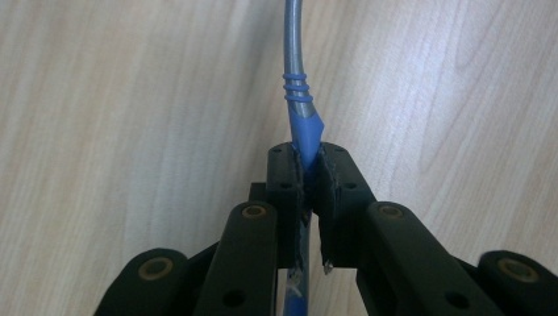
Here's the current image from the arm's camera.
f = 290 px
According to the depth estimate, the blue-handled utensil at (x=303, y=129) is 0.10 m from the camera.
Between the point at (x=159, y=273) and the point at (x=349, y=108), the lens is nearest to the point at (x=159, y=273).
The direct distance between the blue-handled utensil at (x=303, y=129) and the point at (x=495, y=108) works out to 0.10 m.
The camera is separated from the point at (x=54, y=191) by 0.14 m.
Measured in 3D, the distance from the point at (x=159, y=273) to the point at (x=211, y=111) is 0.09 m.
